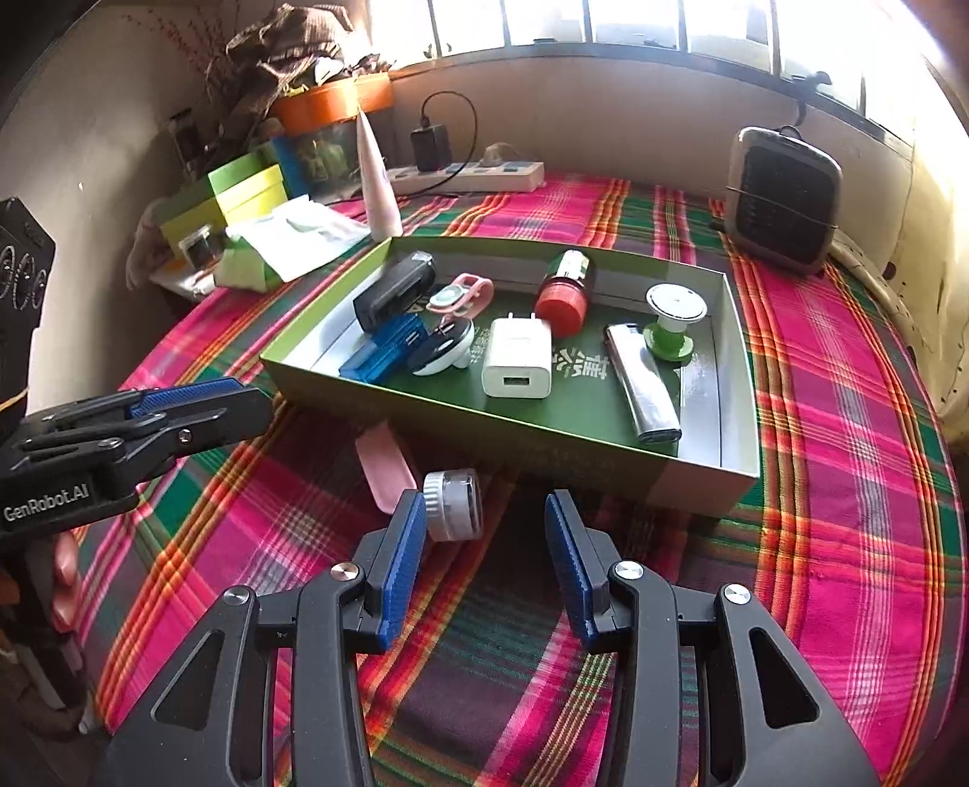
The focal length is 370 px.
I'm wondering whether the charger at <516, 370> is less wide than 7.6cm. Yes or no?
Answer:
yes
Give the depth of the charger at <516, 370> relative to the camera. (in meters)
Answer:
0.171
